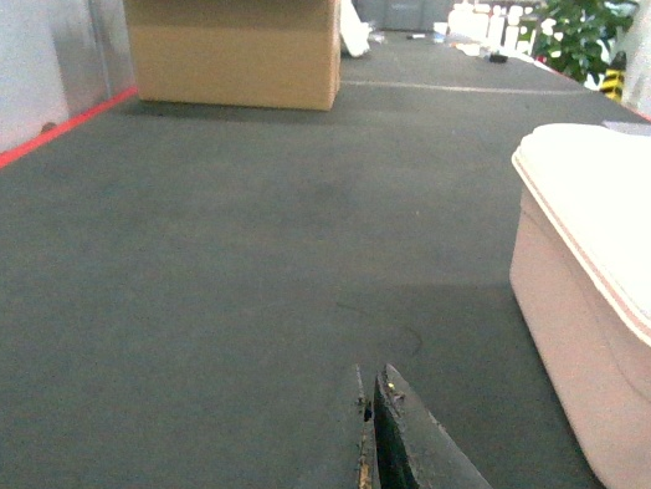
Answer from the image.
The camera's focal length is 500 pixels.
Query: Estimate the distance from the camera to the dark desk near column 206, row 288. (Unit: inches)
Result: roughly 20.1 inches
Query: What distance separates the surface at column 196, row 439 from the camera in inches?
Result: roughly 13.5 inches
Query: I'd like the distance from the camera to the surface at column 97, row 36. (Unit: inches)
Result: roughly 46.5 inches
